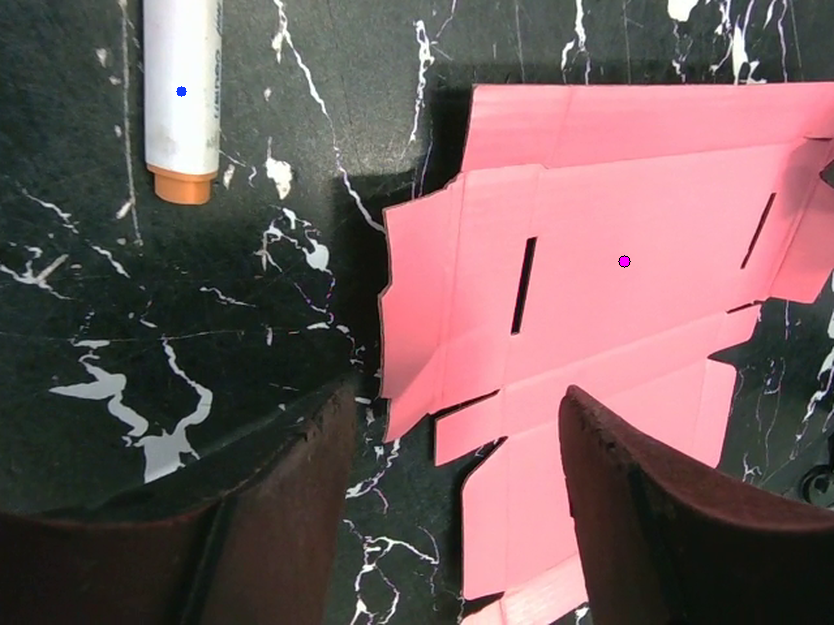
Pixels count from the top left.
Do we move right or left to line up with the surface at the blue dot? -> Left
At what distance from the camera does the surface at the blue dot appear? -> Approximately 4.0 inches
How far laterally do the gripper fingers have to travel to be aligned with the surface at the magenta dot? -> Right 2.3 inches
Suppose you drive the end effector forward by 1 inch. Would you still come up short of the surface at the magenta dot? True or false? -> True
